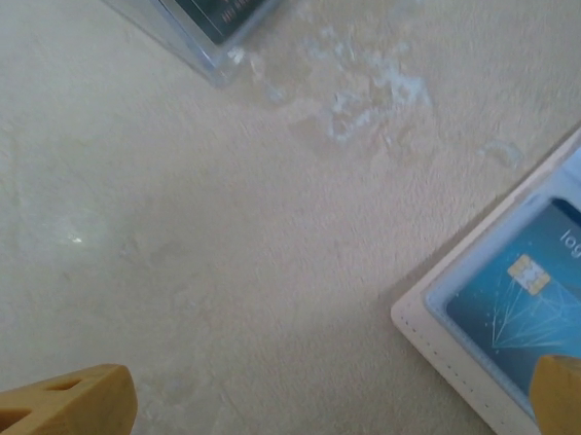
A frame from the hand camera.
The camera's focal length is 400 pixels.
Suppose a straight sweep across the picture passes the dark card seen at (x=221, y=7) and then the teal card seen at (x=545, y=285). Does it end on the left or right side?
Right.
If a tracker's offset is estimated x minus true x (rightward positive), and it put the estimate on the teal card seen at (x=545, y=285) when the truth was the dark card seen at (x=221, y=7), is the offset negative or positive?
Positive.
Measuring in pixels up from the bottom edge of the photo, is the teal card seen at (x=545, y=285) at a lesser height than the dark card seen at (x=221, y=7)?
Yes.
